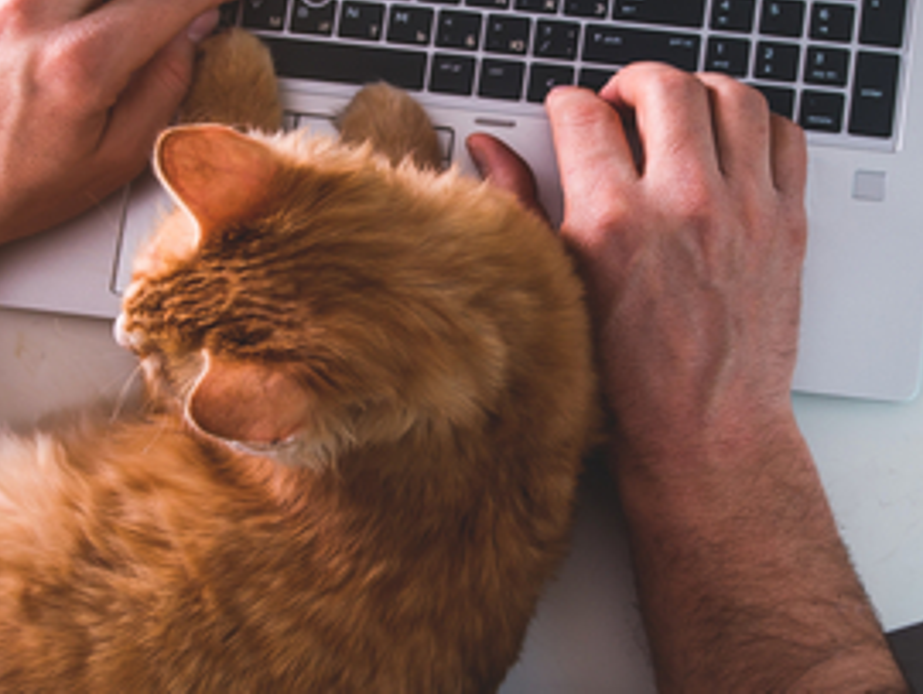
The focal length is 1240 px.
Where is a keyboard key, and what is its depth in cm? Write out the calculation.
Location: (346, 63)
Edges: (268, 49), (422, 73)
Size in the image = √((422 - 268)² + (73 - 49)²) = 156 px
True size ≈ 6.2 cm
Distance = focal length · true size / size in the image = 1240 · 6.2 / 156 = 49.3 cm
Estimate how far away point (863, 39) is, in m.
0.486
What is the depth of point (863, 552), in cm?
47.3
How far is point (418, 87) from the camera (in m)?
0.488
